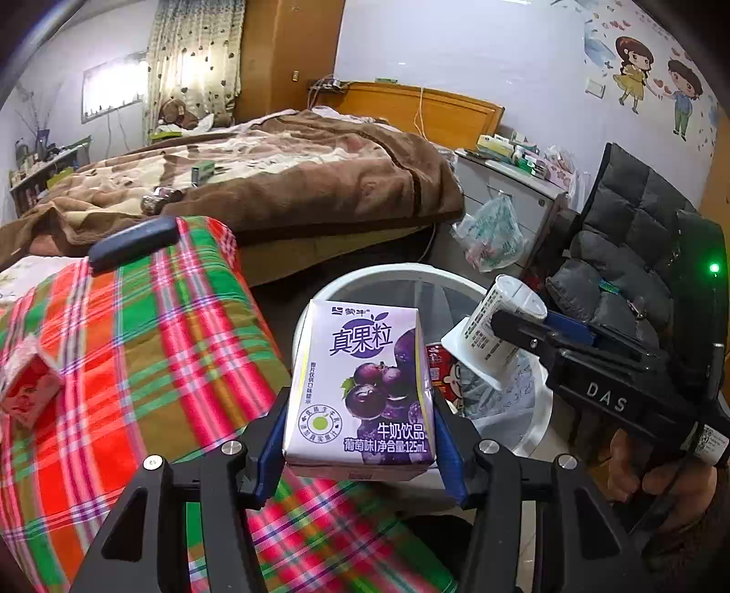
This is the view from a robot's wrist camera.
The distance from the camera to the spot at x=354, y=390 is 9 centimeters.
Looking at the spot at x=250, y=341 and the spot at x=555, y=429, what sits nearer the lens is the spot at x=250, y=341.
Seen from the camera, the spot at x=393, y=493 lies at a depth of 16 centimeters.
Of the spot at x=416, y=364 and the spot at x=265, y=188, nearest the camera position is the spot at x=416, y=364.
Measured from the camera, the spot at x=436, y=304 is 33 centimeters away.
In the real scene, the spot at x=393, y=493 and the spot at x=555, y=429 are separated by 83 centimeters, point to point.
